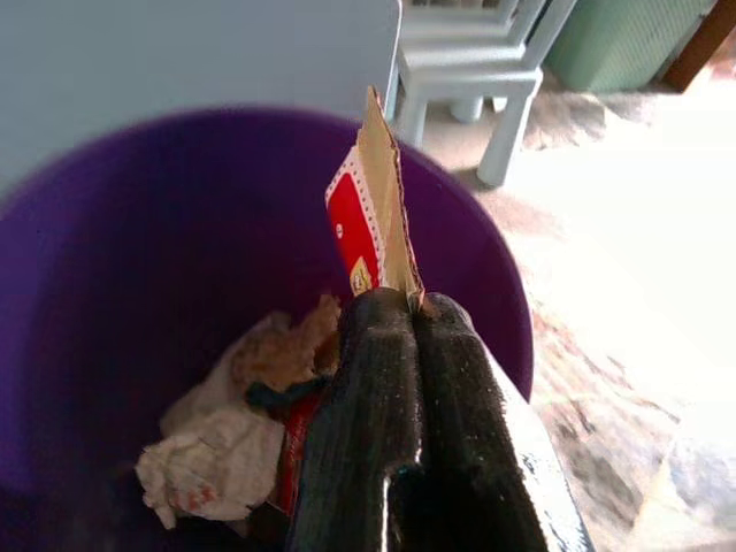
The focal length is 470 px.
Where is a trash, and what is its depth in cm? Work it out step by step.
Position in the image: (213, 470)
Edge pixels: (195, 419), (236, 519)
Size in the image = sqrt((236 - 195)^2 + (519 - 419)^2) = 108 px
Physical size ≈ 8.7 cm
Depth = focal length * physical size / size in the image = 470 * 8.7 / 108 = 37.9 cm
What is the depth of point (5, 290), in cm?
24.5
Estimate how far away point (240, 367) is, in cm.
42.7
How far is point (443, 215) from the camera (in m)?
0.30
